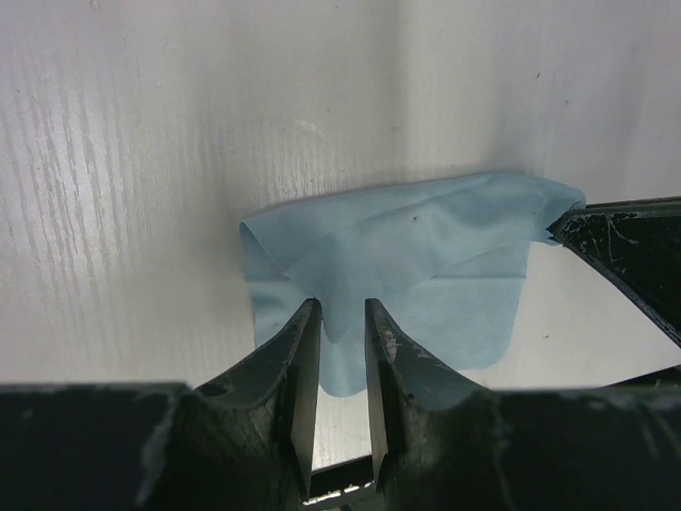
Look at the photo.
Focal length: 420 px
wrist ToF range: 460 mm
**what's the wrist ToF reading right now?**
460 mm

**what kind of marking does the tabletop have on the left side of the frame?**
It has faint, streaky lines like wood grain.

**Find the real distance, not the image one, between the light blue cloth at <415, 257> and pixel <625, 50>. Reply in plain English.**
~5.4 in

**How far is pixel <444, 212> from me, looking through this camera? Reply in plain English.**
6.7 in.

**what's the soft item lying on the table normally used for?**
Wiping or cleaning

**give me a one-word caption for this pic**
Folding

